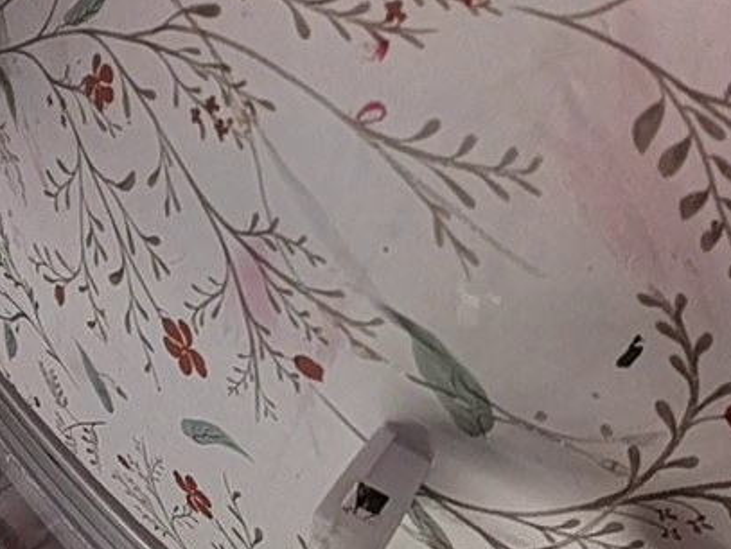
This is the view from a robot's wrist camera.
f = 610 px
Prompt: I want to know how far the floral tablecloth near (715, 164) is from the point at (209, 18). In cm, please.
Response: 9.6 cm

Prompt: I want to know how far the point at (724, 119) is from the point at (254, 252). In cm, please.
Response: 9.3 cm

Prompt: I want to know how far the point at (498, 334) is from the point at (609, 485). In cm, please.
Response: 3.2 cm

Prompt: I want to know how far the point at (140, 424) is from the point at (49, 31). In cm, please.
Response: 13.0 cm

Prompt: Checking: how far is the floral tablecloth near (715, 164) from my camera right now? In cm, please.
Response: 6.8 cm

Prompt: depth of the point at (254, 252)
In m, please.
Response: 0.128 m

